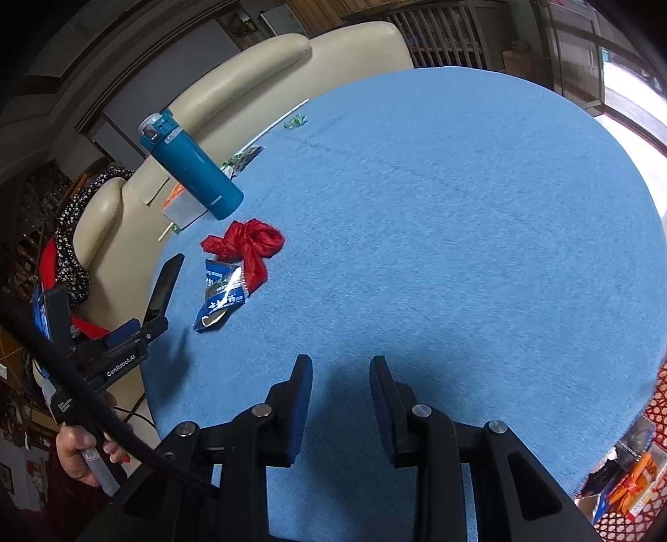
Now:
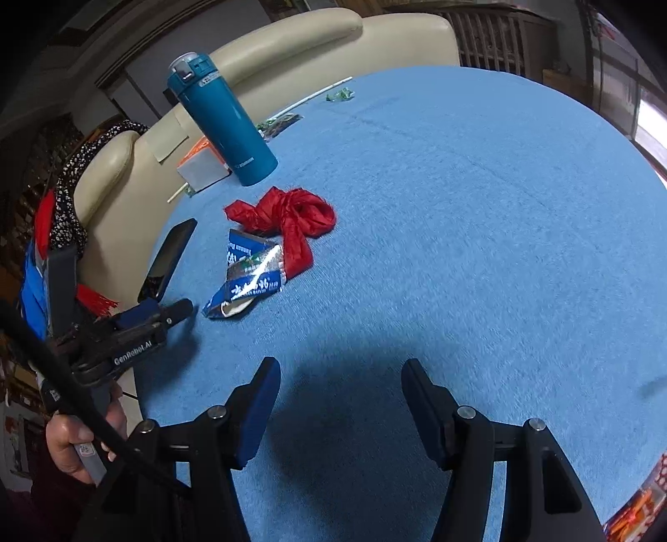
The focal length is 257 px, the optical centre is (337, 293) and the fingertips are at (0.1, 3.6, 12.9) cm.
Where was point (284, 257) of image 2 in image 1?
[244, 276]
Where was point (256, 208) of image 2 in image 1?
[223, 240]
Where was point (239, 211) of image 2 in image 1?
[211, 244]
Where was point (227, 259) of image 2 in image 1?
[206, 284]
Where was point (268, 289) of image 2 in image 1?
[235, 302]
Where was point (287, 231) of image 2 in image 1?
[245, 255]
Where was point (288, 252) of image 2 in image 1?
[246, 271]
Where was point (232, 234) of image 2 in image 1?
[208, 264]
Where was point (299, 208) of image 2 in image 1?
[253, 235]
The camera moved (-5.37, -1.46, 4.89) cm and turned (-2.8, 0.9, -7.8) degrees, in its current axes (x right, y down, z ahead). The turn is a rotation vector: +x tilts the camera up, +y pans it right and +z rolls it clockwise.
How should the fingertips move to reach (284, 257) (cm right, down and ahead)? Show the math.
Match in image 1: (244, 276)
Lens distortion: too large to triangulate
Estimated depth ≈ 20.6 cm
Right of the camera ≈ -4.4 cm
Down from the camera ≈ -3.0 cm
Offset = (right, down, depth) - fingertips = (-4.4, -3.0, 20.6) - (0.1, 3.6, 12.9) = (-4.5, -6.6, 7.7) cm
Between the fingers? no
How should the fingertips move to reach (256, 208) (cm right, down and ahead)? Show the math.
Match in image 1: (223, 240)
Lens distortion: too large to triangulate
Estimated depth ≈ 23.2 cm
Right of the camera ≈ -8.0 cm
Down from the camera ≈ -8.4 cm
Offset = (right, down, depth) - fingertips = (-8.0, -8.4, 23.2) - (0.1, 3.6, 12.9) = (-8.1, -12.0, 10.3) cm
Between the fingers? no
